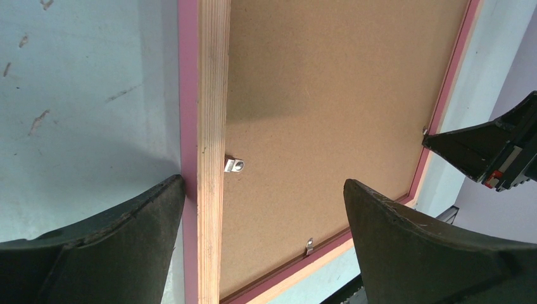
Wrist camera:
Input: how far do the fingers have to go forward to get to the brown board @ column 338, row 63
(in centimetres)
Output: 9.2 cm along the approach axis.
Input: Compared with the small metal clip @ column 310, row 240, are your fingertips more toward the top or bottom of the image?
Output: The fingertips are nearer the top of the image than the small metal clip @ column 310, row 240.
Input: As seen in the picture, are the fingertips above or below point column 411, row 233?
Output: The fingertips appear above point column 411, row 233 in the picture.
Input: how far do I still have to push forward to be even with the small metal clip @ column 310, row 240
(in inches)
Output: Estimated 0.6 in.
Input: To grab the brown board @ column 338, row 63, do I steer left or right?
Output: Right, as far as I can tell.
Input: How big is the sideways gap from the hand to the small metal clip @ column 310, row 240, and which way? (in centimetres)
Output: 3.9 cm to the right or so.
